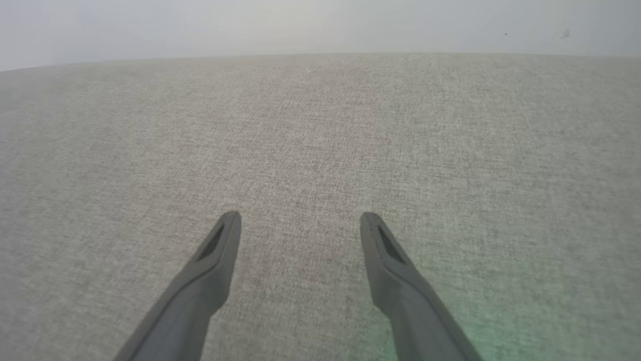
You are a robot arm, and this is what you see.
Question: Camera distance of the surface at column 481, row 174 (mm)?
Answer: 136

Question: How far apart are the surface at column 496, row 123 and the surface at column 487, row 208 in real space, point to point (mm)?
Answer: 58

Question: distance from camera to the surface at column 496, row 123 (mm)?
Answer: 158

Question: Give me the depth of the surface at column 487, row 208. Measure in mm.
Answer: 123

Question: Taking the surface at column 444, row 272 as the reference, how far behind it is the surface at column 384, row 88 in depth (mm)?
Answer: 86

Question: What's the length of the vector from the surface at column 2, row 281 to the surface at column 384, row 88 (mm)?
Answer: 219

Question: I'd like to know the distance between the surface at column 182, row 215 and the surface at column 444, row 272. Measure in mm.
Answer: 108

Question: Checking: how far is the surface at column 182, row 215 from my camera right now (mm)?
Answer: 133

